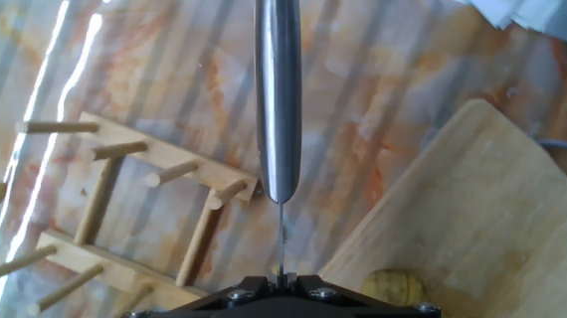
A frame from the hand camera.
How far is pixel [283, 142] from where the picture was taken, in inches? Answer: 6.2 in from the camera.
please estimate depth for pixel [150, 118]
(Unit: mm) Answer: It's roughly 386 mm from the lens.
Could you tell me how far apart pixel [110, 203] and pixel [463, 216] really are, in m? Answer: Straight line: 0.296 m.
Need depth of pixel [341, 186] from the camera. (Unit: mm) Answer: It's 380 mm away.
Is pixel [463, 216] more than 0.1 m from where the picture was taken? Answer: Yes
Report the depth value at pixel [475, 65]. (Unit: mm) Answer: Estimated at 363 mm.
